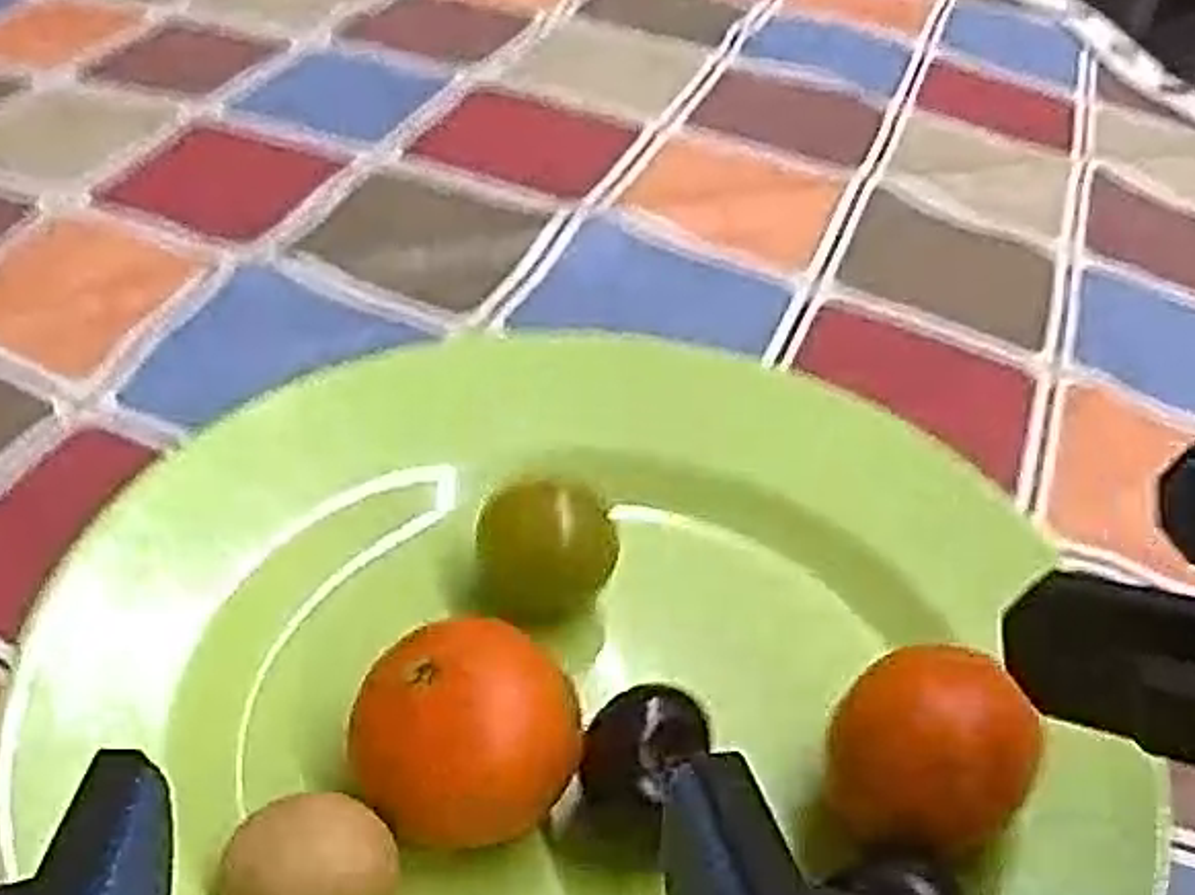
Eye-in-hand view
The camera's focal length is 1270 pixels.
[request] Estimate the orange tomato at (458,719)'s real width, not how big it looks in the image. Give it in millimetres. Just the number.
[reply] 38
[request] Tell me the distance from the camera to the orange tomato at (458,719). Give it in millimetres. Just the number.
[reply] 203
